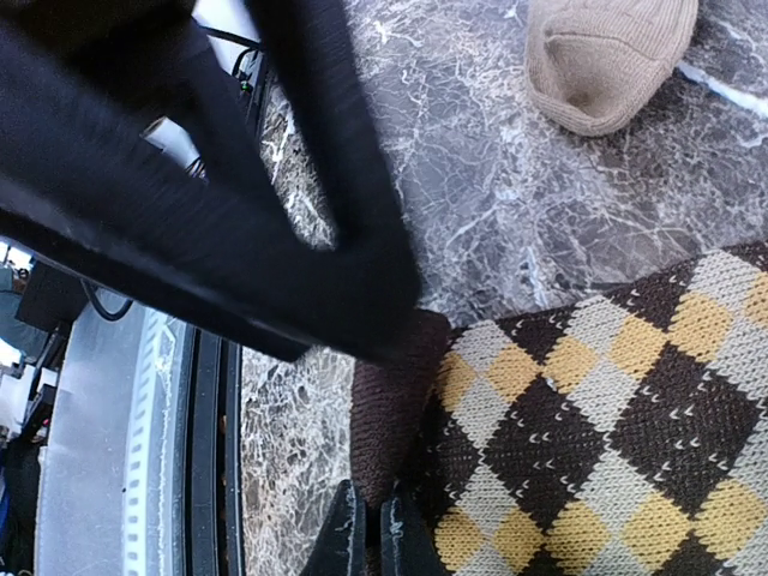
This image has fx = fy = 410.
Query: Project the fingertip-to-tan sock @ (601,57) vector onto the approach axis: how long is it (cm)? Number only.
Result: 3.6
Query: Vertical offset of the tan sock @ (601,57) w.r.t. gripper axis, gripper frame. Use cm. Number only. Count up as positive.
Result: 10.5
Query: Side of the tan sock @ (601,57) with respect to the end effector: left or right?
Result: right
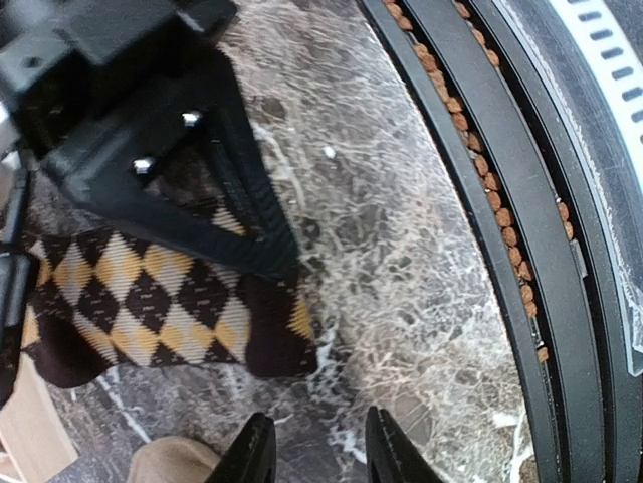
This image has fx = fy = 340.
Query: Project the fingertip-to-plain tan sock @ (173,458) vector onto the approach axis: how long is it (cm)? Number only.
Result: 2.1
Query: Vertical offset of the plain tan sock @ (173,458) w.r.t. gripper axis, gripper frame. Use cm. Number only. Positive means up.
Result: -6.9
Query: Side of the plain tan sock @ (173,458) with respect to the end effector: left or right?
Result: left
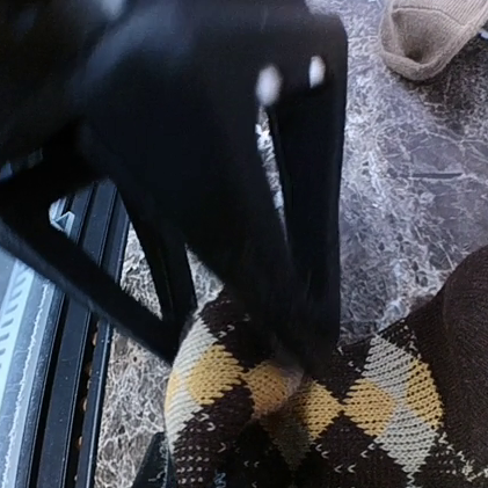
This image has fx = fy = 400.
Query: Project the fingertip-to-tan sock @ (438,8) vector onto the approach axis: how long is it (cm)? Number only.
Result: 7.0
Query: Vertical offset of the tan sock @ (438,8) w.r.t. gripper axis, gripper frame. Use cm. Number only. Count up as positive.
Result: 11.9
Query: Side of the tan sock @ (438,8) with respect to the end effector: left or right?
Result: right
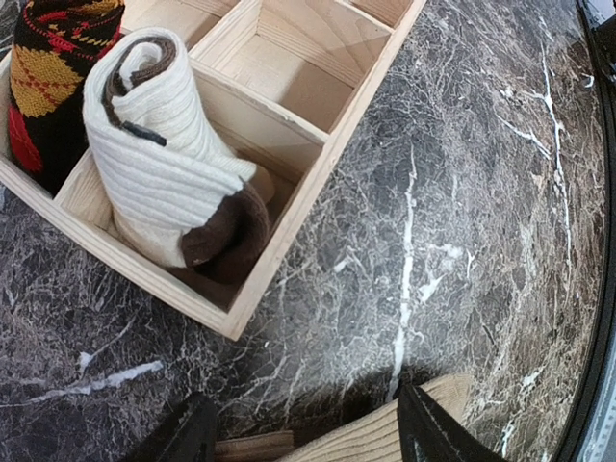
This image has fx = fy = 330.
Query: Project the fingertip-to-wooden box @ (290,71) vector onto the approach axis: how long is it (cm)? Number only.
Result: 14.1
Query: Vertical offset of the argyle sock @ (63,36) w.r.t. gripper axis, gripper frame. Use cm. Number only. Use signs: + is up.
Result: 11.6
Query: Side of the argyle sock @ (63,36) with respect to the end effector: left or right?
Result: left
